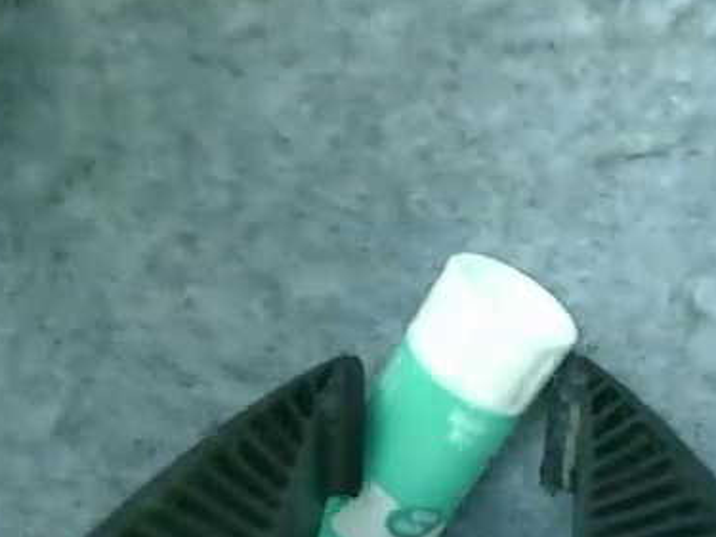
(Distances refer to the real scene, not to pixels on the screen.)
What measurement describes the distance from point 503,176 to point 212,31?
0.155 feet

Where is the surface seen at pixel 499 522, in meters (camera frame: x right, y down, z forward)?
(0.021, 0.038, 0.131)

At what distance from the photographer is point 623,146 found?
111mm

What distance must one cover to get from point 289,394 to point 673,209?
0.056m

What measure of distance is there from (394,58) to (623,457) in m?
0.060

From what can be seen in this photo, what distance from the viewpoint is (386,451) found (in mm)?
114

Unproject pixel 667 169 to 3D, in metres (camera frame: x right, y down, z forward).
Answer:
(0.041, -0.013, 0.110)

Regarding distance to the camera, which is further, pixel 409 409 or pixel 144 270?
pixel 144 270

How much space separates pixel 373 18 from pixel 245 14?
0.063 ft

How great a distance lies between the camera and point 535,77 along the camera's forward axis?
112 mm

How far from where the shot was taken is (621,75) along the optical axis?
10.9cm

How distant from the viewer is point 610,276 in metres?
0.116

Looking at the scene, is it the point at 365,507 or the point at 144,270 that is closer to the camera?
the point at 365,507

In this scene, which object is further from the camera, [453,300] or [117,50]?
[117,50]

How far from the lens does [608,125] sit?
111 mm

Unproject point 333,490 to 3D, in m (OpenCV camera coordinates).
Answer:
(-0.003, 0.029, 0.114)

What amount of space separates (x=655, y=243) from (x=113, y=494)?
10.0 cm

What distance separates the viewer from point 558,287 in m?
0.119

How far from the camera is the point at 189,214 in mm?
135

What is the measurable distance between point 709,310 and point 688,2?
0.133 feet

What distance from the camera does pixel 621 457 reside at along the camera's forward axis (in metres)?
0.100
